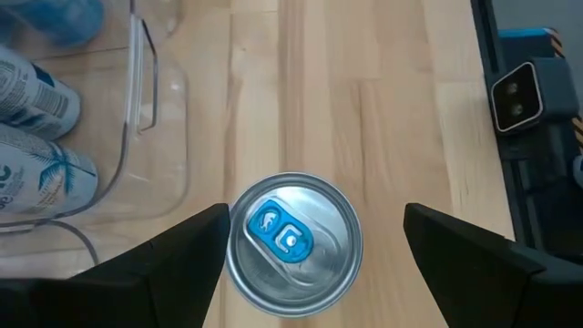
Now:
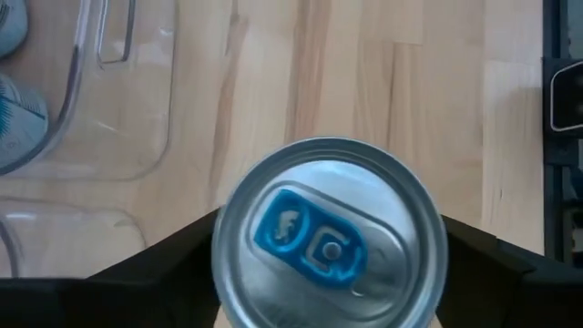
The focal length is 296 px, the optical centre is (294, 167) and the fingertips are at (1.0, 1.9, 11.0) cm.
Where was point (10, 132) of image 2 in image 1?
[74, 188]
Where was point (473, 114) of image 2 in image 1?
[431, 127]
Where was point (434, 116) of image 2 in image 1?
[399, 133]
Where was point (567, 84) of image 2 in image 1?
[501, 93]
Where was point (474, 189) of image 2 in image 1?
[442, 187]
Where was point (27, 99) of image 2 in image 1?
[84, 163]
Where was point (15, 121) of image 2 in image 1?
[77, 180]
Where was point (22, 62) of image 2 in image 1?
[77, 136]
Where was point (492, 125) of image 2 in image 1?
[449, 133]
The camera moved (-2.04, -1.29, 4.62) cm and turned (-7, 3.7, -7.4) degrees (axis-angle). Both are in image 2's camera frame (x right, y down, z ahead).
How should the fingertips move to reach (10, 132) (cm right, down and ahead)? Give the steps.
Match in image 1: (74, 188)
Lens distortion: small
Without the rotation = (74, 188) rotated by (7, -3.7, 7.4) degrees = (43, 121)
Parallax in x = 43 - 10 = 33 px
Pixels from centre = 43 - 294 = -251 px
Depth = (focal length * move right - pixels from centre * move ahead) / parallax = (296 * (-2.04) - (-251) * 4.62) / 33 = (-603.84 - (-1159.62)) / 33 = 555.78 / 33 = 16.8 cm
Right of the camera ~ -16.3 cm
Down from the camera ~ -2.0 cm
Offset = (right, down, depth) - fingertips = (-16.3, -2.0, 16.8) - (1.0, 1.9, 11.0) = (-17.3, -3.9, 5.8) cm
Between the fingers? no
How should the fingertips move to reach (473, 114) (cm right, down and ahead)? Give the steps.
Match in image 1: (431, 127)
Lens distortion: small
Without the rotation = (431, 127) rotated by (7, -3.7, 7.4) degrees = (417, 108)
Parallax in x = 417 - 473 = -56 px
Pixels from centre = 417 - 294 = 123 px
Depth = (focal length * move right - pixels from centre * move ahead) / parallax = (296 * (-2.04) - 123 * 4.62) / (-56) = (-603.84 - 568.26) / (-56) = -1172.1 / (-56) = 20.9 cm
Right of the camera ~ 12.8 cm
Down from the camera ~ -3.8 cm
Offset = (right, down, depth) - fingertips = (12.8, -3.8, 20.9) - (1.0, 1.9, 11.0) = (11.8, -5.7, 9.9) cm
Between the fingers? no
